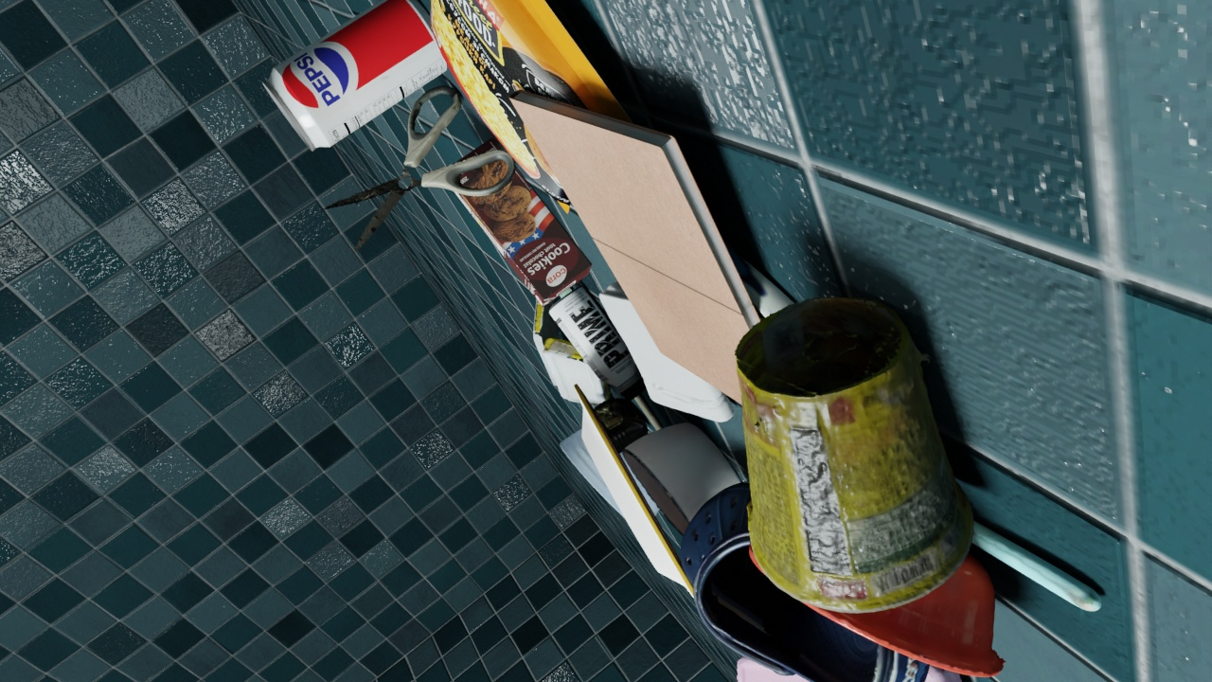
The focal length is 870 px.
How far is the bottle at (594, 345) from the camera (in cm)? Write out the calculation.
Edges: (563, 295), (630, 389)
Real size across the line of sight: about 10.9 cm
Size in the image = sqrt((630 - 563)^2 + (389 - 295)^2) = 115 px
Depth = focal length * real size / size in the image = 870 * 10.9 / 115 = 82.5 cm
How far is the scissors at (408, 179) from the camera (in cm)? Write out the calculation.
Edges: (326, 209), (461, 97)
Real size across the line of sight: about 14.7 cm
Size in the image = sqrt((461 - 326)^2 + (209 - 97)^2) = 175 px
Depth = focal length * real size / size in the image = 870 * 14.7 / 175 = 73.1 cm
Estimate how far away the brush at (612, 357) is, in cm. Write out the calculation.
Edges: (563, 296), (661, 427)
Real size across the line of sight: about 17.2 cm
Size in the image = sqrt((661 - 563)^2 + (427 - 296)^2) = 164 px
Depth = focal length * real size / size in the image = 870 * 17.2 / 164 = 91.2 cm
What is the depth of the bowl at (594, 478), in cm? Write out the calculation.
Edges: (570, 435), (655, 514)
Real size across the line of sight: about 14.3 cm
Size in the image = sqrt((655 - 570)^2 + (514 - 435)^2) = 116 px
Depth = focal length * real size / size in the image = 870 * 14.3 / 116 = 107.2 cm
